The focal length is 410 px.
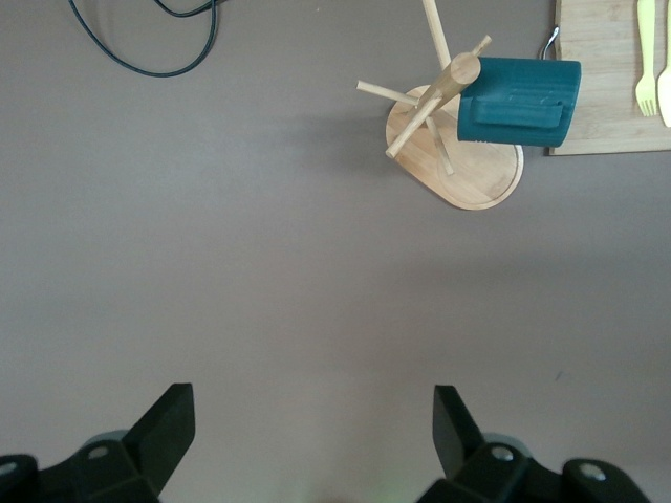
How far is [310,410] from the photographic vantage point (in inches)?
27.36

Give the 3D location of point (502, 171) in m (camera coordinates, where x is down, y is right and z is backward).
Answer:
(-0.127, 0.245, -0.606)

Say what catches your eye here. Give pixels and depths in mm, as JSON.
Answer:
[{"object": "cup", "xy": [520, 102], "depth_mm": 358}, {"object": "rack", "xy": [484, 178], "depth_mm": 608}]

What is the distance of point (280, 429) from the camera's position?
70.3 centimetres

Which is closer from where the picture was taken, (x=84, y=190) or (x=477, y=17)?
(x=477, y=17)

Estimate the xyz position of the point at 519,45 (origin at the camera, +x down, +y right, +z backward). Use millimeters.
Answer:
(-305, 262, -583)

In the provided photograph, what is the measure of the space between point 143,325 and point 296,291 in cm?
26.6

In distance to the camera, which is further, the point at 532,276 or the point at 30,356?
the point at 30,356

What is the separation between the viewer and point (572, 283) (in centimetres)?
64.2

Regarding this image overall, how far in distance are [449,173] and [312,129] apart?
21.5 centimetres

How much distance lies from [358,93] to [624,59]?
14.79 inches

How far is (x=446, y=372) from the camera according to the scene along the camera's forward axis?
2.214 ft

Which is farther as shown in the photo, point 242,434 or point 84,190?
point 242,434

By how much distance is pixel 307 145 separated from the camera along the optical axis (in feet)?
2.03

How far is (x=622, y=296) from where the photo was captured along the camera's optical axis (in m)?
0.64

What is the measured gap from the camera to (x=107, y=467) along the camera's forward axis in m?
0.10

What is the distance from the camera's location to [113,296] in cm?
67.0

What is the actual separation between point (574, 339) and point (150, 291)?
2.290 ft
